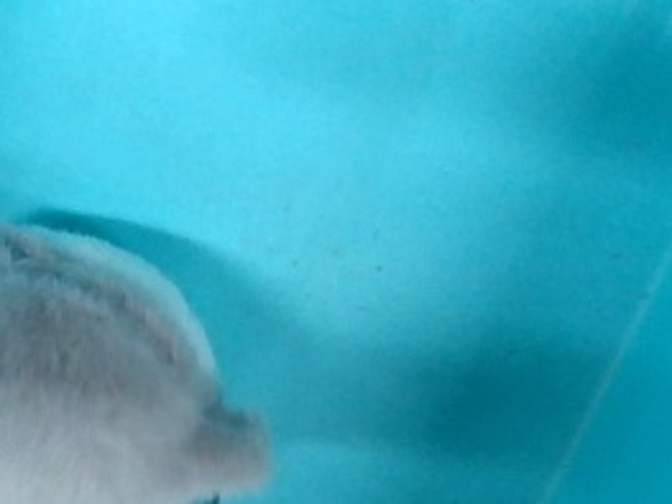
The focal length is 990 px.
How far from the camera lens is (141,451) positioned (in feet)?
0.70

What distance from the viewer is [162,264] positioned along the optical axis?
0.28m

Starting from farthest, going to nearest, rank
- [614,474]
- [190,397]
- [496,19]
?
[614,474], [496,19], [190,397]

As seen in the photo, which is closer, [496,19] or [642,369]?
[496,19]

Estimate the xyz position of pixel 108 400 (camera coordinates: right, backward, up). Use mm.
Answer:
(-49, -211, -32)

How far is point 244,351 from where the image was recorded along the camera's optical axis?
29.2cm

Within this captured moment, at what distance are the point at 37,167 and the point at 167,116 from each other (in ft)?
0.13

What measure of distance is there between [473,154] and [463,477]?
100 mm

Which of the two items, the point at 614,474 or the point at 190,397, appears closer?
the point at 190,397

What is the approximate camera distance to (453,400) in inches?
11.76

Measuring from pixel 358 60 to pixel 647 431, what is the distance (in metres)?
0.12

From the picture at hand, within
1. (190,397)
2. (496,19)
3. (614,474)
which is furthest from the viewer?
(614,474)

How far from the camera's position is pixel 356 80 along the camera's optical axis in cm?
26.6

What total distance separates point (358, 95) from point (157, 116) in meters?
0.06

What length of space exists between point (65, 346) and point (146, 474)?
3.4 cm

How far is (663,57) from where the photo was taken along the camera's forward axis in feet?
0.87

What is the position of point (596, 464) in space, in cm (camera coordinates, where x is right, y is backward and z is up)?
(7.3, -29.4, -6.0)

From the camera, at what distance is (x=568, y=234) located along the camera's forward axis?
0.925ft

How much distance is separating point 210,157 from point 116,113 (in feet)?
0.09

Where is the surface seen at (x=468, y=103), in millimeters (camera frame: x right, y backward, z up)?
(34, -269, 39)

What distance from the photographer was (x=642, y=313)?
29.1 cm

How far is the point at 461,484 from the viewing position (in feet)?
1.01
